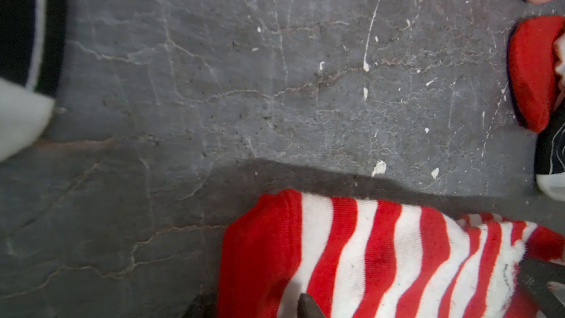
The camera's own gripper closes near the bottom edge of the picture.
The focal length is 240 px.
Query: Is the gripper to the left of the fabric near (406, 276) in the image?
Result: yes
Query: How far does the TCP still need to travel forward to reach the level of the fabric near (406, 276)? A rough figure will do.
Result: 2 cm
